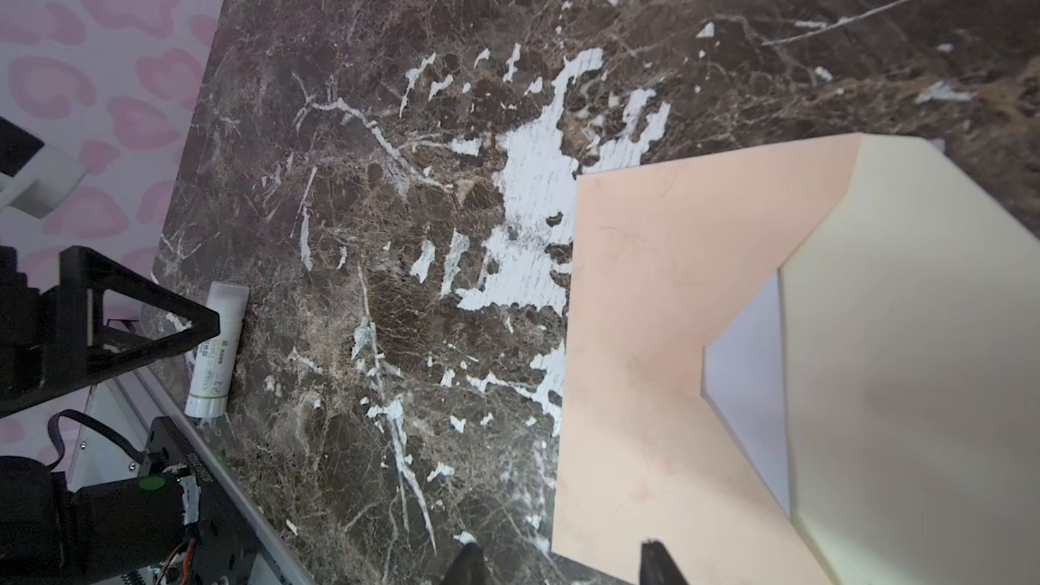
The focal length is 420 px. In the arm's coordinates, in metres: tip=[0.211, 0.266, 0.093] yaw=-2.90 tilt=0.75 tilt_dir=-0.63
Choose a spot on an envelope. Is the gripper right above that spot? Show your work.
Envelope: at (961, 386)
Going straight down, the gripper lands at: (666, 442)
Gap right in the picture ~ 0.089 m
Gap up in the picture ~ 0.026 m
Picture right, in the arm's axes = (cos(yaw), sin(yaw)) = (cos(-2.90), sin(-2.90)) = (-0.971, -0.239)
Picture up, in the arm's axes = (-sin(yaw), cos(yaw)) = (0.239, -0.971)
Move = gap right * picture right + gap up * picture up = 0.089 * (-0.971, -0.239) + 0.026 * (0.239, -0.971) = (-0.080, -0.047) m
Goal = tip + move = (0.211, 0.266) + (-0.080, -0.047) = (0.131, 0.219) m
Distance to move = sqrt((-0.080)**2 + (-0.047)**2) = 0.093 m
Lined up (within 0.02 m)? 0.093 >= 0.02, so no
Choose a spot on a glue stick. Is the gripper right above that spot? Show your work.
Glue stick: at (226, 297)
Going straight down, the gripper lands at: (666, 442)
Gap right in the picture ~ -0.347 m
Gap up in the picture ~ 0.066 m
Picture right, in the arm's axes = (cos(yaw), sin(yaw)) = (cos(-2.90), sin(-2.90)) = (-0.971, -0.239)
Picture up, in the arm's axes = (-sin(yaw), cos(yaw)) = (0.239, -0.971)
Move = gap right * picture right + gap up * picture up = -0.347 * (-0.971, -0.239) + 0.066 * (0.239, -0.971) = (0.353, 0.019) m
Goal = tip + move = (0.211, 0.266) + (0.353, 0.019) = (0.564, 0.285) m
Distance to move = sqrt(0.353**2 + 0.019**2) = 0.354 m
Lined up (within 0.02 m)? 0.354 >= 0.02, so no
